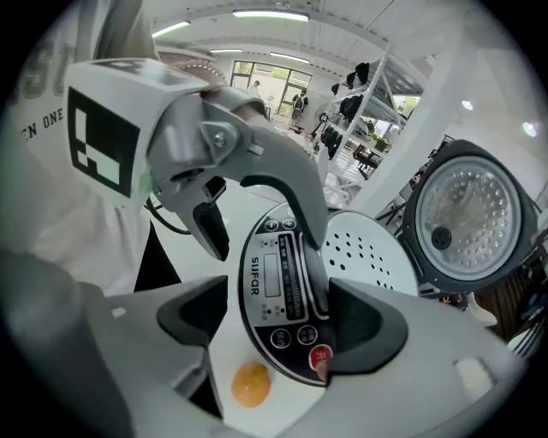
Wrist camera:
**Now determine: point (290, 271) or point (296, 163), which is farther from the camera? Tell me briefly.**
Point (290, 271), by depth.

**Say the depth of point (216, 103). Give it in millimeters. Answer in a sentence.**
The depth is 63 mm.

**Does the camera see point (342, 299) from a shorter distance than point (244, 171)? Reply YES or NO.**
YES

**Depth of point (275, 161) from the viewer (millimeters)? Answer in a sentence.**
It's about 87 mm away.

**Need depth of point (223, 184) from the camera. Give it in millimeters. Tell me briefly.**
120 mm.

**If you stretched a string from point (342, 299) straight to point (275, 161), how long would it be (millimeters)? Tell me briefly.**
~101 mm

**Can you measure point (244, 171) to point (296, 163) (millimeters)? Tell me briefly.**
Just about 39 mm.

